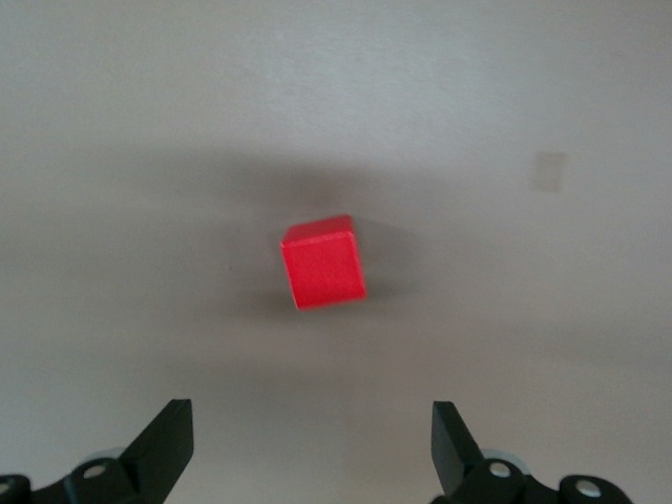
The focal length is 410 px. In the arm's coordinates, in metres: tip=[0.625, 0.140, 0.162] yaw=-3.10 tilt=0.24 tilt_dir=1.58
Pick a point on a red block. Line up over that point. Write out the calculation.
Red block: pixel (320, 254)
Going straight down, the gripper lands at: (324, 292)
Offset right in the picture ~ -0.001 m
Offset up in the picture ~ 0.027 m
Picture right, in the arm's axes = (cos(yaw), sin(yaw)) = (cos(-3.10), sin(-3.10)) = (-0.999, -0.042)
Picture up, in the arm's axes = (-sin(yaw), cos(yaw)) = (0.042, -0.999)
Move = offset right * picture right + offset up * picture up = -0.001 * (-0.999, -0.042) + 0.027 * (0.042, -0.999) = (0.002, -0.027) m
Goal = tip + move = (0.625, 0.140) + (0.002, -0.027) = (0.627, 0.113) m
Length of the move = sqrt(0.002**2 + (-0.027)**2) = 0.027 m
Lined up before moving (within 0.02 m)? 0.027 >= 0.02, so no
